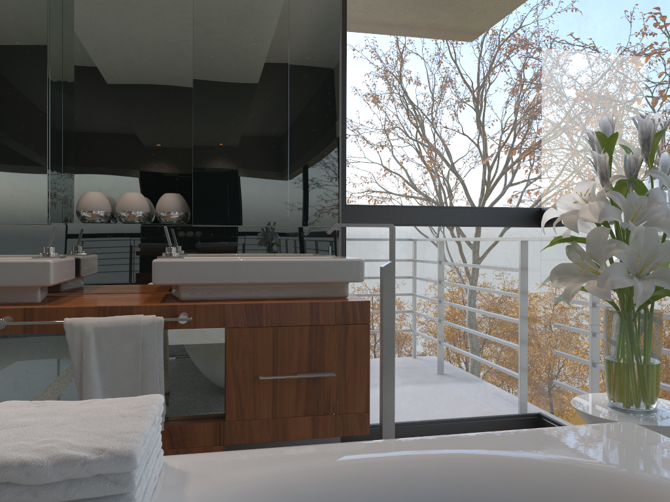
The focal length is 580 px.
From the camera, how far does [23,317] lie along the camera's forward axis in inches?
71.9

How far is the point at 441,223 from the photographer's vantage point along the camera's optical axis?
2649 millimetres

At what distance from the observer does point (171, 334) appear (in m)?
1.97

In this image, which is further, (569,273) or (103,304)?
(103,304)

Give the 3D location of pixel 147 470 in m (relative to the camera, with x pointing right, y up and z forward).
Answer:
(-0.29, -0.35, 0.91)

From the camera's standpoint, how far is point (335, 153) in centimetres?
252

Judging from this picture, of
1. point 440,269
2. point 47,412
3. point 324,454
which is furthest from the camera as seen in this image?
point 440,269

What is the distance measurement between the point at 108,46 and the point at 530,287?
13.5 ft

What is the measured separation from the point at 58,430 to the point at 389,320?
1538 millimetres

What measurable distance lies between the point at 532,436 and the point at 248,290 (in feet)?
3.78

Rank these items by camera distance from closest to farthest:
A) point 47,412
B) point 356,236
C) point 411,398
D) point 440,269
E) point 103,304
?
1. point 47,412
2. point 103,304
3. point 356,236
4. point 411,398
5. point 440,269

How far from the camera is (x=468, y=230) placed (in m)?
5.22

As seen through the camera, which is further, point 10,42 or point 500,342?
point 500,342

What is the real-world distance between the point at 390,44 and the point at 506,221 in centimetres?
301

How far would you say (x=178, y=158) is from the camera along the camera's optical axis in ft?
8.48

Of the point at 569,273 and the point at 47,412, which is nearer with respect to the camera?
the point at 47,412

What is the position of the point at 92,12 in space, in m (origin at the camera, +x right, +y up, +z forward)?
(-1.05, 1.00, 2.50)

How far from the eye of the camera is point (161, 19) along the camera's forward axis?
8.42ft

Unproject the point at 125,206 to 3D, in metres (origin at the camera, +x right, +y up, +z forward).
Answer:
(-0.85, 0.16, 2.36)

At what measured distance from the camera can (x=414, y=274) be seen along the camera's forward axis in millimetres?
8488

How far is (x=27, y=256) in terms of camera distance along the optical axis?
225 cm

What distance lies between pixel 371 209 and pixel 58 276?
1.29m

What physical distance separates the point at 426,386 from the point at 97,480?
7328 millimetres
